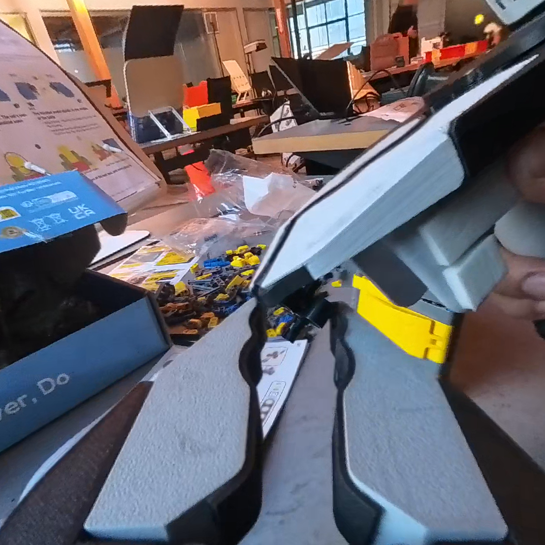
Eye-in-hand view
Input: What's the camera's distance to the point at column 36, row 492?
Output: 6.6 centimeters
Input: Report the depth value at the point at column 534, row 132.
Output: 12.3 centimeters
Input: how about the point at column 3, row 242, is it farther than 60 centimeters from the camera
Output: nope
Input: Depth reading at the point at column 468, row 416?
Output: 7.8 centimeters
